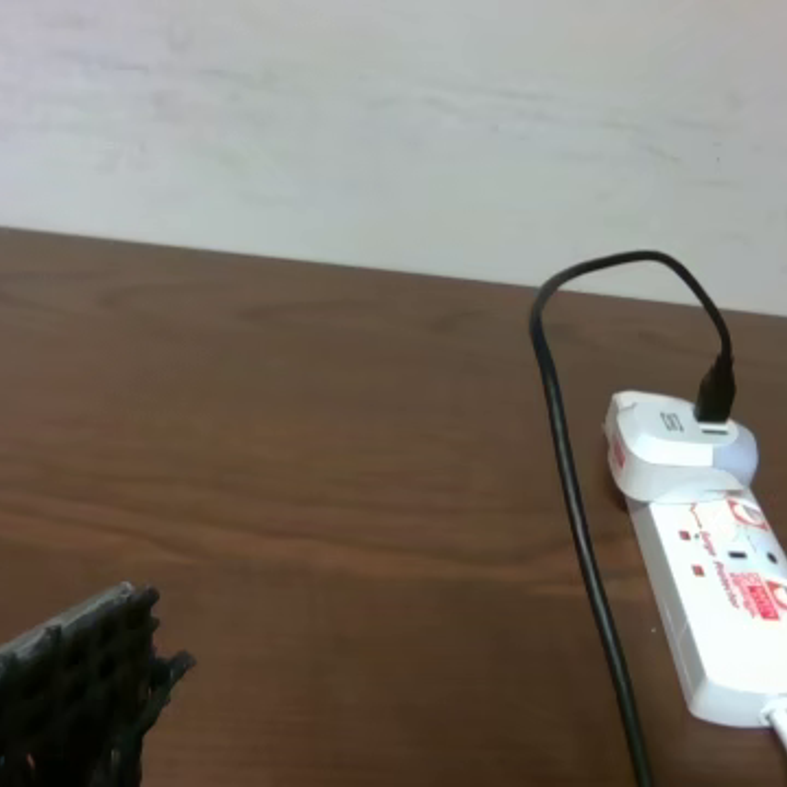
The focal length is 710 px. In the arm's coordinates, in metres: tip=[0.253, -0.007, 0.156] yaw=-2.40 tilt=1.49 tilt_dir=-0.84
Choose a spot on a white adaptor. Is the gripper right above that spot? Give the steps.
White adaptor: at (764, 674)
Spot straight below the gripper: below the image
Offset right in the image ≈ 0.119 m
Offset up in the image ≈ 0.117 m
Image right, in the arm's axes = (cos(yaw), sin(yaw)) = (cos(-2.40), sin(-2.40)) = (-0.737, -0.675)
Image up, in the arm's axes = (-sin(yaw), cos(yaw)) = (0.675, -0.737)
Move = offset right × image right + offset up × image up = 0.119 × (-0.737, -0.675) + 0.117 × (0.675, -0.737) = (-0.009, -0.167) m
Goal = tip + move = (0.253, -0.007) + (-0.009, -0.167) = (0.244, -0.174) m
Distance to move = √((-0.009)² + (-0.167)²) = 0.167 m
Lined up (within 0.02 m)? 0.167 ≥ 0.02, so no
